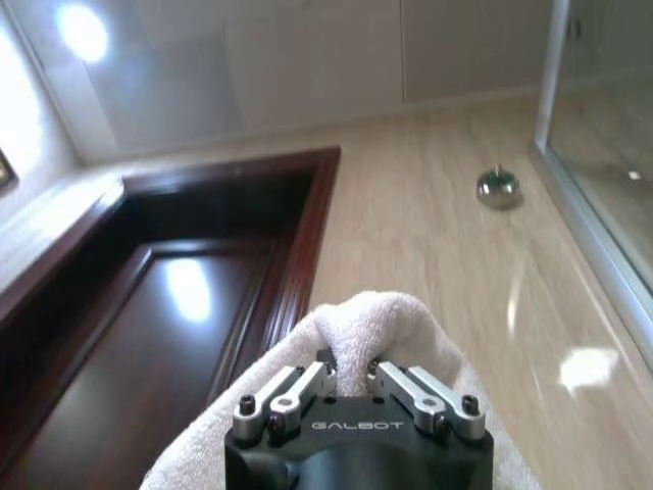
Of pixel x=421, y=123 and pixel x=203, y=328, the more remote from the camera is pixel x=421, y=123.
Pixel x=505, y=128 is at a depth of 97.4 cm.
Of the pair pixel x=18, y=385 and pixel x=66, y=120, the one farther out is pixel x=66, y=120.
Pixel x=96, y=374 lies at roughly 78.5 cm from the camera.
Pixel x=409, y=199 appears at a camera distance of 82.9 cm.
